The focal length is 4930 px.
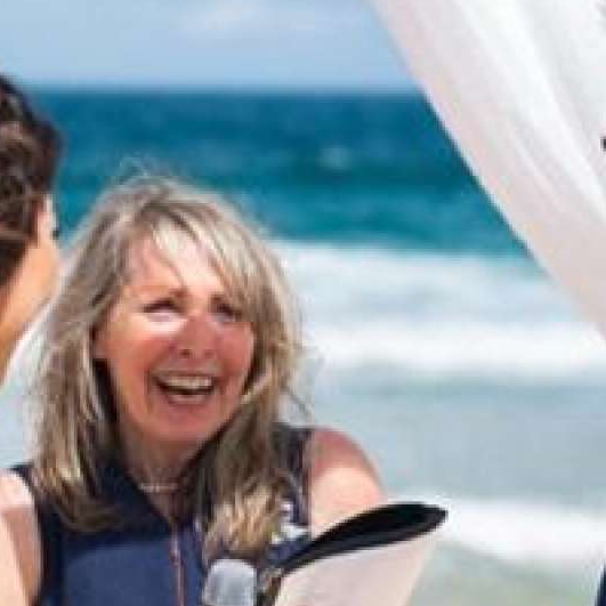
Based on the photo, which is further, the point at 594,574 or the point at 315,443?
the point at 594,574

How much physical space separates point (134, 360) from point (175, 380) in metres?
0.06

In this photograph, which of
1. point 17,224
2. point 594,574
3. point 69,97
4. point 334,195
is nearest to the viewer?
point 17,224

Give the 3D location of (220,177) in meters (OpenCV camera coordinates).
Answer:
(-0.96, -1.47, 57.68)

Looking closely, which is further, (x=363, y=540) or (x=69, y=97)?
(x=69, y=97)

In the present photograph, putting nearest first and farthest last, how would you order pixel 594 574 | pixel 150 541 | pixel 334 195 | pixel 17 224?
pixel 17 224, pixel 150 541, pixel 594 574, pixel 334 195

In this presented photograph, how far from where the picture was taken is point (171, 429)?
6.15 metres

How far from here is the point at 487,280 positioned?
3975 centimetres

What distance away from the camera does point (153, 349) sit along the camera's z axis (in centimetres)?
614

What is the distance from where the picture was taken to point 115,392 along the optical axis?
6272 millimetres

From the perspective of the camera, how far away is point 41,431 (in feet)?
20.4

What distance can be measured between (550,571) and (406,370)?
1086cm

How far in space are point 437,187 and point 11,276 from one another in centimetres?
4968

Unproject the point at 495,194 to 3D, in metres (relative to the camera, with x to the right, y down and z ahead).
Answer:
(0.26, -0.14, 6.56)

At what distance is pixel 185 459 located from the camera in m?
6.26

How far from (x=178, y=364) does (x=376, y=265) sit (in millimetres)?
35492

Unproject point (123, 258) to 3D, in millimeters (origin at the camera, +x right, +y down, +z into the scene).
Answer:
(-227, -56, 6253)

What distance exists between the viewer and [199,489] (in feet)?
20.4

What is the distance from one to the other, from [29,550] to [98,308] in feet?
1.09

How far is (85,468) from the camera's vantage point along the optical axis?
6.21 meters

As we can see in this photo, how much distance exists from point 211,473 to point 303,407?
1.10 ft

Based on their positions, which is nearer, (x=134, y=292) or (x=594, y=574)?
(x=134, y=292)

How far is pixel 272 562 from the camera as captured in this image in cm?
606
